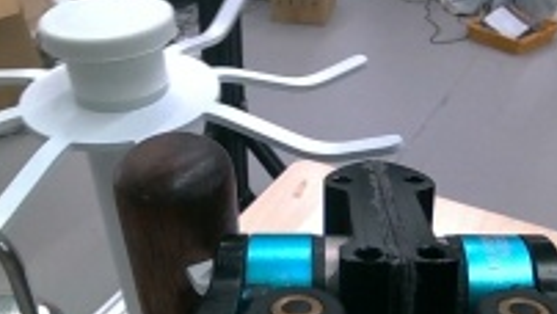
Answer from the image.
Tell me the distance from the viewpoint to pixel (301, 207). I need it in metres. Leave out the unit.

0.80

For the log: distance between pixel (511, 17) and pixel (59, 268) in metres? Leave out the unit.

2.35

Which would the camera see as farther away: pixel (307, 59) or pixel (467, 172)?

pixel (307, 59)

Which one's nearer, pixel (59, 268) or pixel (75, 166)?

pixel (59, 268)

For this image, is the camera closer to pixel (505, 128) or not, when compared with pixel (511, 17)?

Yes

